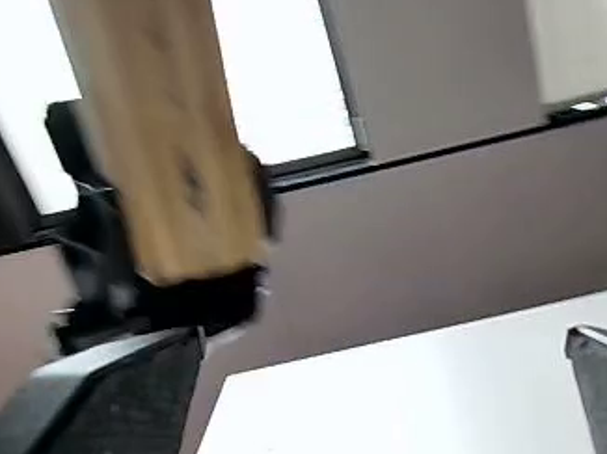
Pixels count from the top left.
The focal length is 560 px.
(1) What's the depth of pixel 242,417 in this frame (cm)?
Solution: About 82.7 cm
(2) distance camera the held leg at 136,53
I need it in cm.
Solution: About 14.5 cm
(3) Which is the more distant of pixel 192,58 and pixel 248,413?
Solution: Pixel 248,413
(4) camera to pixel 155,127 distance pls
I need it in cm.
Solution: About 15.2 cm
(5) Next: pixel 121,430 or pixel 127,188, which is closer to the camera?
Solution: Pixel 121,430
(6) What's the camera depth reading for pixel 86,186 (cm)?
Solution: About 22.3 cm
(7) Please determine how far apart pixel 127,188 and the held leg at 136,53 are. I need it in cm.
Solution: About 3.4 cm
